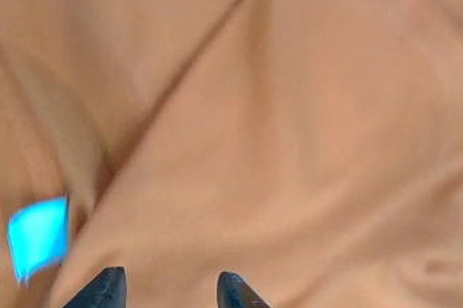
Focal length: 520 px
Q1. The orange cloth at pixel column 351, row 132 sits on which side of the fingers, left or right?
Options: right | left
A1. right

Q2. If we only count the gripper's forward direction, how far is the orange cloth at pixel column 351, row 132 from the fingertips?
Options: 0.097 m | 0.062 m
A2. 0.097 m

